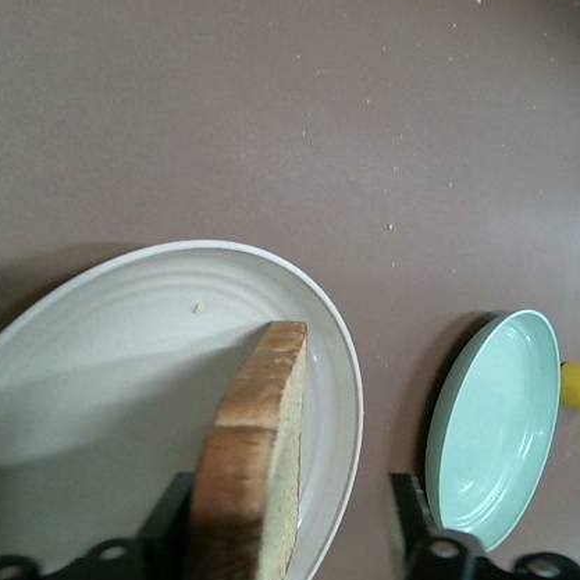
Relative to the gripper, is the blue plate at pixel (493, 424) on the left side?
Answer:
No.
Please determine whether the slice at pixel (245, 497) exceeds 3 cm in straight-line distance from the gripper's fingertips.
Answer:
Yes.
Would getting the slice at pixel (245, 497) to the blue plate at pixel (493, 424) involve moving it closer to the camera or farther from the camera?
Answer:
Farther.
